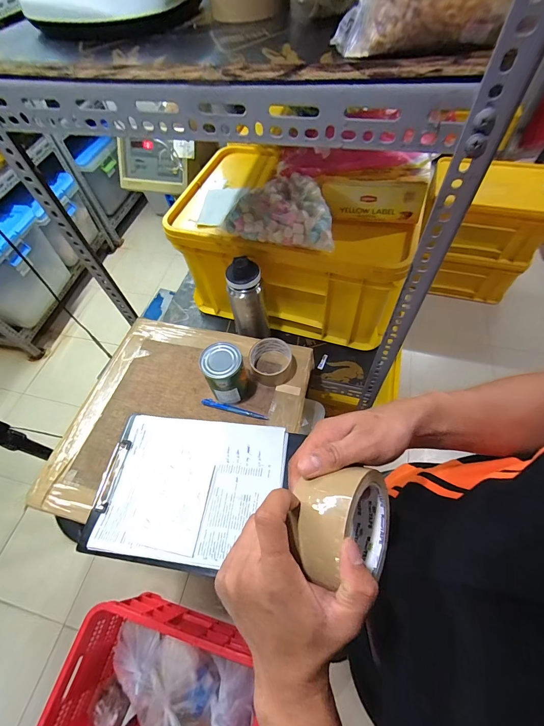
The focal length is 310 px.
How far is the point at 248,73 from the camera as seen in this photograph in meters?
0.295

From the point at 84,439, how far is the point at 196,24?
2.118ft

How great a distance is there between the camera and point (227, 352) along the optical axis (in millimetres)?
533

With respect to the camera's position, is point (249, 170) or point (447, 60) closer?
point (447, 60)

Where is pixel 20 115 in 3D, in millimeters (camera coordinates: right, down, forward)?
(-312, -307, 391)

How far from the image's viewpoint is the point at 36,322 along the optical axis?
173.7 cm

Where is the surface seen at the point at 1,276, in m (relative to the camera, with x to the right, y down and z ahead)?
(-1.261, -0.402, 1.466)

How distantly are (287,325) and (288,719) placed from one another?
70.4 centimetres

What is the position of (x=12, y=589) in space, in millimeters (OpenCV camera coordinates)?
(-1029, 895, 1248)

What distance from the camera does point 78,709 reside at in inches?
36.09

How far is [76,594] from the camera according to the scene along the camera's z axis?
1242mm

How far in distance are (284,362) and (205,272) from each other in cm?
30.6

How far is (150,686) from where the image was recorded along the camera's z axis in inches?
34.17

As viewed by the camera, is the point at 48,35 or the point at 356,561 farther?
the point at 48,35

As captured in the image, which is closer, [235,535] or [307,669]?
[307,669]

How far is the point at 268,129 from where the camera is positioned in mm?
331

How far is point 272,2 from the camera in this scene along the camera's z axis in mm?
360

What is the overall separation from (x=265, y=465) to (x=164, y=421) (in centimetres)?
20.8

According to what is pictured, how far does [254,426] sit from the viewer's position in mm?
581

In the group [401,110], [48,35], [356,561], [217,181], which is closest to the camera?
[356,561]

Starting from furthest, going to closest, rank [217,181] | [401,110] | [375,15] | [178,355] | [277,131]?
[217,181] → [178,355] → [277,131] → [401,110] → [375,15]

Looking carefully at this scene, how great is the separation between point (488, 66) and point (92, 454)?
2.362 feet

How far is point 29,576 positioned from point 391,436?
5.532ft
